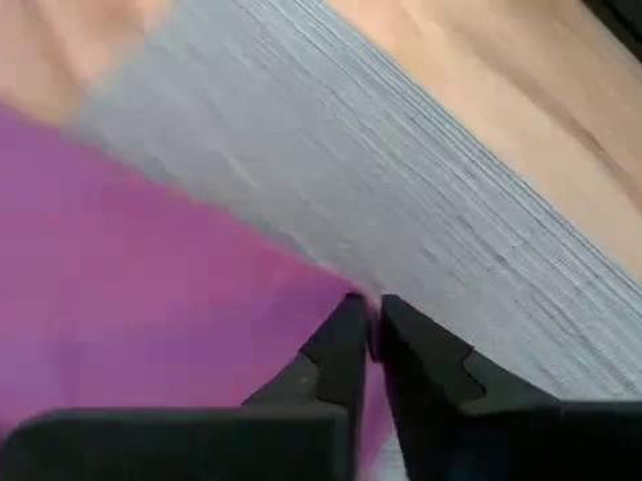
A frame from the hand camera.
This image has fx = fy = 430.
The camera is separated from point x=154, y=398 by 14.2 cm.
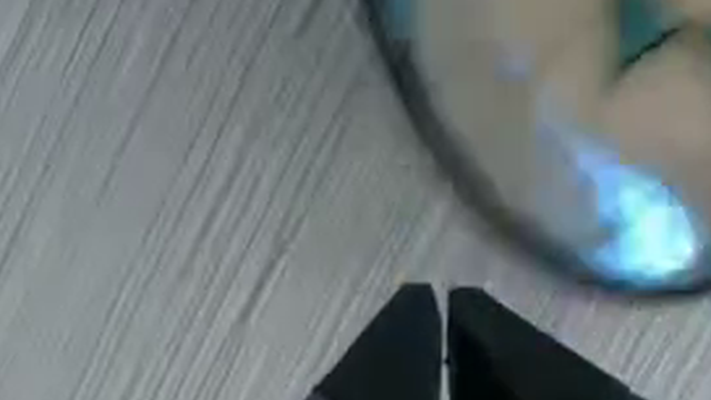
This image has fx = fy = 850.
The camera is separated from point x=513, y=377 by 7.7 cm.
